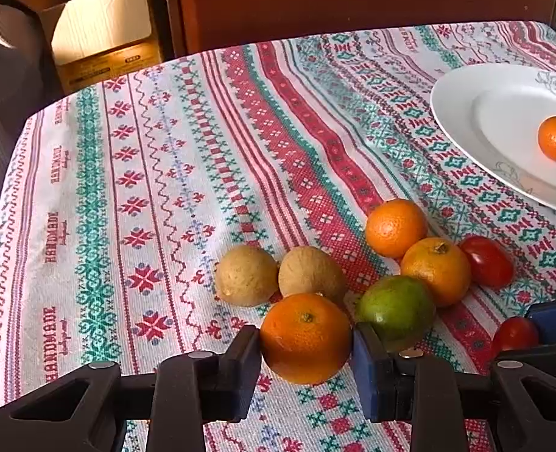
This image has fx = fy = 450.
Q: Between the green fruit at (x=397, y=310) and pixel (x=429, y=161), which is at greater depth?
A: Probably pixel (x=429, y=161).
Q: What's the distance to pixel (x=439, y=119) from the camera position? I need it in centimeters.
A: Roughly 27.4 cm.
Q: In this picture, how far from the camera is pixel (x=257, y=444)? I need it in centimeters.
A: That's 15.2 cm.
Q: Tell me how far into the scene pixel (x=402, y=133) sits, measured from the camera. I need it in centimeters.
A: Depth: 29.0 cm.
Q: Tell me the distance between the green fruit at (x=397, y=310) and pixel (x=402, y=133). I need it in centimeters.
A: That's roughly 16.4 cm.
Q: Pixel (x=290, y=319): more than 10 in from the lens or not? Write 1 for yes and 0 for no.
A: 0
